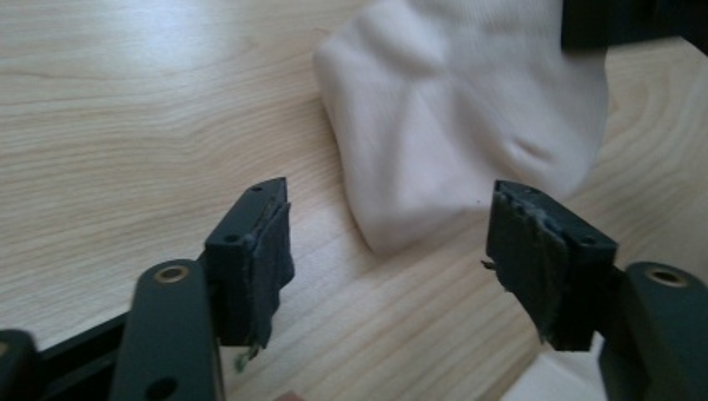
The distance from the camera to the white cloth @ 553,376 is 127 millimetres.
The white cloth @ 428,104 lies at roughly 130 millimetres from the camera.
